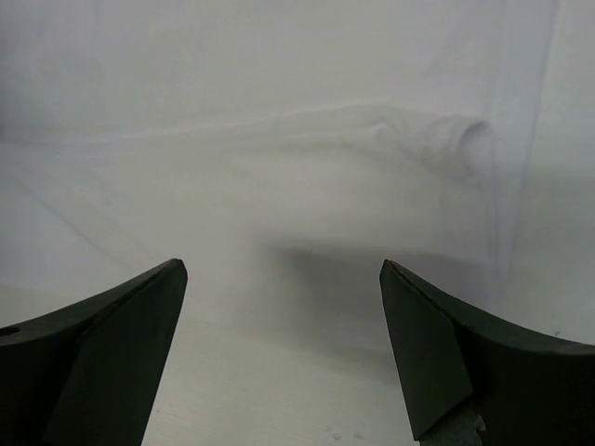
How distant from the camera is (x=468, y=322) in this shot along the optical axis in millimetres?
84

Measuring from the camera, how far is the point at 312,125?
0.648ft

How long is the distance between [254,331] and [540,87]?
0.211m

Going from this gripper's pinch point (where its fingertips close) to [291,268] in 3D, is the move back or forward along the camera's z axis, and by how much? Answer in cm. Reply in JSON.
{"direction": "forward", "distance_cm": 7.6}

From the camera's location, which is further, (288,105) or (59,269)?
(59,269)

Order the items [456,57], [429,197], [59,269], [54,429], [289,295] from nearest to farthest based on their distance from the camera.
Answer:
[54,429] → [456,57] → [429,197] → [289,295] → [59,269]

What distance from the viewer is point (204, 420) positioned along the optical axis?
0.951ft

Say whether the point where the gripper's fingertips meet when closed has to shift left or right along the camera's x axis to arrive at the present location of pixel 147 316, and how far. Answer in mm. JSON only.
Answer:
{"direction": "left", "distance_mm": 40}

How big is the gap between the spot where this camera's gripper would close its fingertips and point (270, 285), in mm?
88

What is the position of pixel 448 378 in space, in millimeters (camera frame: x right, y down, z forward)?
(35, 35, 85)

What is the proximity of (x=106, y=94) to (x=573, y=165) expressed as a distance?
10.49 inches

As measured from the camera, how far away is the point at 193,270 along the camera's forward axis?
25.2 centimetres

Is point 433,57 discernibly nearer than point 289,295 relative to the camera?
Yes

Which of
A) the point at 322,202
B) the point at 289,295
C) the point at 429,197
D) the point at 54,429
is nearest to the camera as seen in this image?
the point at 54,429

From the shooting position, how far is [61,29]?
0.233 metres

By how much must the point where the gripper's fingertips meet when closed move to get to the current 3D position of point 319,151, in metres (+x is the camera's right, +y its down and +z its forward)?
(0.018, -0.059, 0.051)

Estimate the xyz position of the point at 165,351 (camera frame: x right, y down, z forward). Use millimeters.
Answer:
(-47, 43, 128)

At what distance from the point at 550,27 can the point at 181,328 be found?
27.7cm

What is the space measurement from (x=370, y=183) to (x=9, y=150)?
0.277m

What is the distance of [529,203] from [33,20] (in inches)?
12.51

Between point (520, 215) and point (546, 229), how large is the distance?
0.014 metres

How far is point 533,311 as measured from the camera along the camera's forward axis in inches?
7.31

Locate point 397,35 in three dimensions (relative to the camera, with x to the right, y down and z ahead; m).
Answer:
(0.048, -0.092, 0.173)

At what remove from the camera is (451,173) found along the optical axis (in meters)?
0.181

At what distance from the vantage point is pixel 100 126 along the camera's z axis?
244 mm

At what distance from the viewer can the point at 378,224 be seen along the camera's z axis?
200 millimetres

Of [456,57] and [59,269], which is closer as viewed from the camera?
[456,57]
